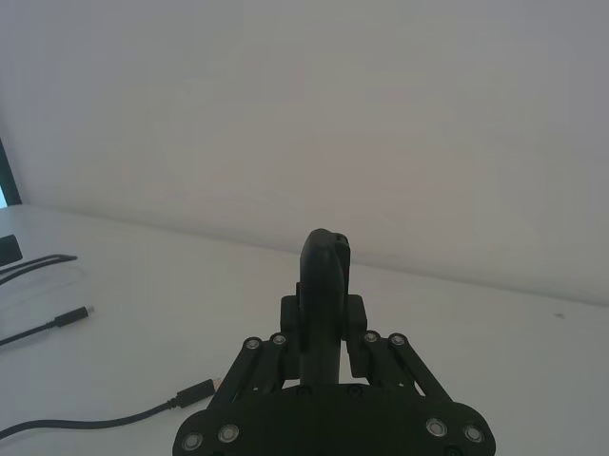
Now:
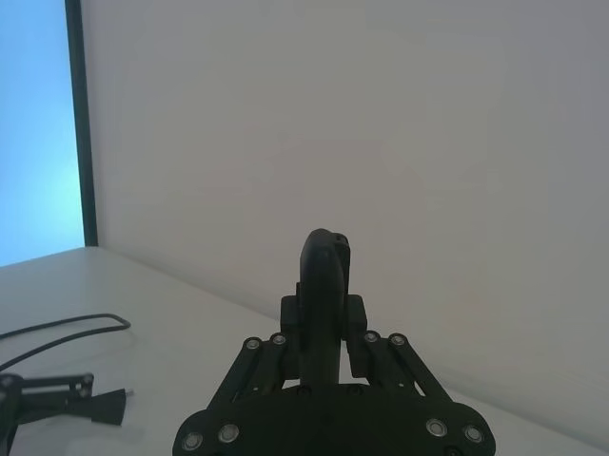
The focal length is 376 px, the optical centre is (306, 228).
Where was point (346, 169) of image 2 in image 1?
[253, 89]
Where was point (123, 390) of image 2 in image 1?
[83, 309]
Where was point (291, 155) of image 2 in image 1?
[201, 82]
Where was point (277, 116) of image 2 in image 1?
[180, 45]
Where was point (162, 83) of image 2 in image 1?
[51, 19]
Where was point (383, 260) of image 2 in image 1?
[297, 168]
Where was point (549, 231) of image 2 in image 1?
[422, 121]
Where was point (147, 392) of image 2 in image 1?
[105, 307]
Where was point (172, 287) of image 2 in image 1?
[110, 227]
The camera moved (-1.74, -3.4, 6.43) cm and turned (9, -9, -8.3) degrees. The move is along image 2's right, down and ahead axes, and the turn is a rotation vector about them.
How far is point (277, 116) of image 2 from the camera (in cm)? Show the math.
In image 1: (180, 45)
Lens distortion: small
Without the rotation = (180, 45) rotated by (-9, 9, 8.3) degrees = (269, 107)
Parallax in y = 107 − 116 = -9 px, too small to triangulate
Estimated depth ≈ 47.2 cm
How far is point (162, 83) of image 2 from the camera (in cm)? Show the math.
In image 1: (51, 19)
Lens distortion: small
Without the rotation = (51, 19) rotated by (-9, 9, 8.3) degrees = (167, 78)
Parallax in x = 167 − 162 = 5 px, too small to triangulate
Estimated depth ≈ 56.4 cm
